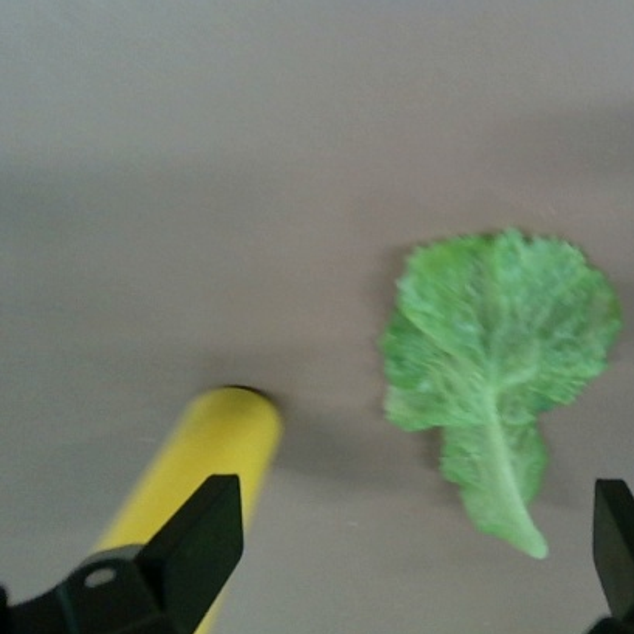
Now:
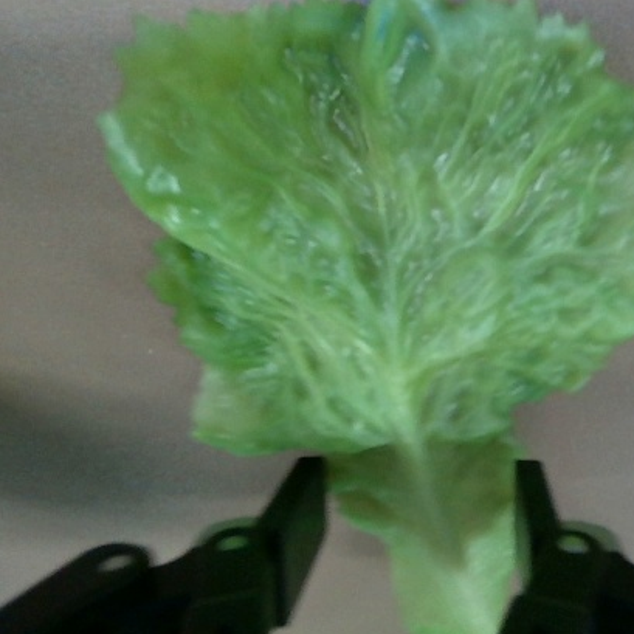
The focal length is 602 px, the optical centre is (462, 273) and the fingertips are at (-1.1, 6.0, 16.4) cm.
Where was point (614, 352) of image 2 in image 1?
[585, 384]
